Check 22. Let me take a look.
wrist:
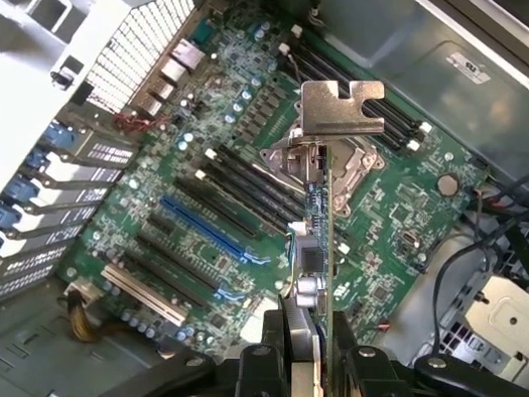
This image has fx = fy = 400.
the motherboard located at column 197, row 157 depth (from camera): 14.5 in
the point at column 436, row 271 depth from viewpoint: 15.3 in
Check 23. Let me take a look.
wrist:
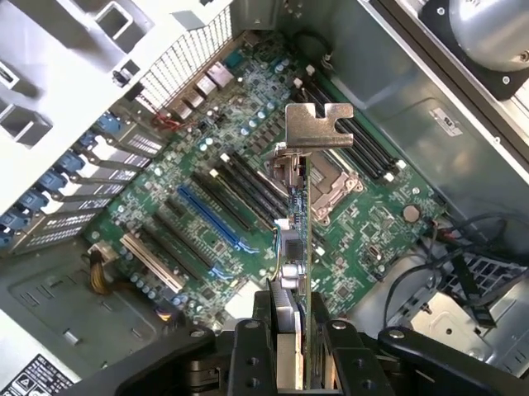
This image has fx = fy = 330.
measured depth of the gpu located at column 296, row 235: 6.4 in
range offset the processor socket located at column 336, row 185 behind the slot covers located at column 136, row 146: 3.1 in
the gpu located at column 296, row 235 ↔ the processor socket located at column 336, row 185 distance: 8.7 in
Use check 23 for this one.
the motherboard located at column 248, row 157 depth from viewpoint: 14.5 in
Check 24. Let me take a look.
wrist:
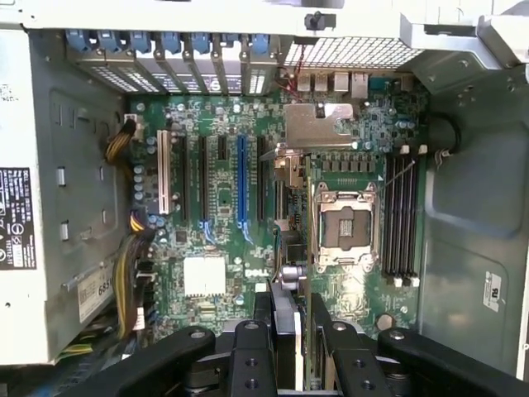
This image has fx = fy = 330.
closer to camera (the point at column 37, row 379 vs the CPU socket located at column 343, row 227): the point at column 37, row 379
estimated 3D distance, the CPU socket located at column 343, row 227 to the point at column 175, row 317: 8.4 in
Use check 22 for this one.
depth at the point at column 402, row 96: 14.4 in
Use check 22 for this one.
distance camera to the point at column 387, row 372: 3.9 in
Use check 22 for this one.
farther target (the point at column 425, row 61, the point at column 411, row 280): the point at column 411, row 280
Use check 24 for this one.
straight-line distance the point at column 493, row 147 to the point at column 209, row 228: 10.8 in
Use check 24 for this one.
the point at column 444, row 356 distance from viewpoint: 3.6 in
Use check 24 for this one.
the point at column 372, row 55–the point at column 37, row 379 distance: 15.6 in
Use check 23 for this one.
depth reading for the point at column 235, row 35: 13.0 in
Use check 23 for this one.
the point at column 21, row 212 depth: 9.7 in
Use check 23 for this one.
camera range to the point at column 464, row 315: 12.1 in
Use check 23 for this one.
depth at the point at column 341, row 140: 5.2 in
